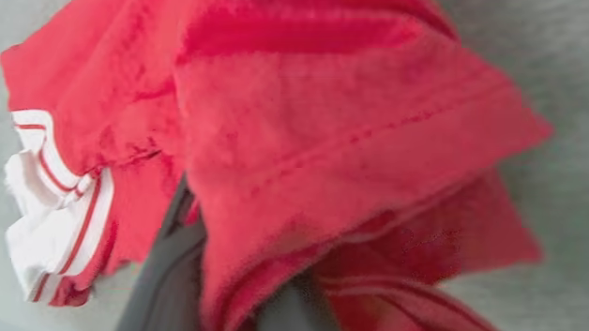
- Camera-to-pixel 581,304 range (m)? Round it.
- Pixel 581,304 sits 0.12 m from the camera.
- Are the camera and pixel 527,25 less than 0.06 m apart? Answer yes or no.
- no
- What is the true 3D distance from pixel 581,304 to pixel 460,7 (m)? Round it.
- As the crow flies, pixel 581,304 to pixel 460,7 is 0.08 m.
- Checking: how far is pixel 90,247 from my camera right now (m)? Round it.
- Looking through the camera, pixel 90,247 is about 0.26 m away.
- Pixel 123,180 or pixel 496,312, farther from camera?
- In this photo, of pixel 123,180 and pixel 496,312, the more distant one is pixel 123,180.
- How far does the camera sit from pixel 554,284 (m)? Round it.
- The camera is separated from pixel 554,284 by 0.13 m.
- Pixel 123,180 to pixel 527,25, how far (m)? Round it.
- As the crow flies, pixel 123,180 to pixel 527,25 is 0.20 m.
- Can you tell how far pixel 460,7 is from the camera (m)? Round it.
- The distance from the camera to pixel 460,7 comes out to 0.12 m.
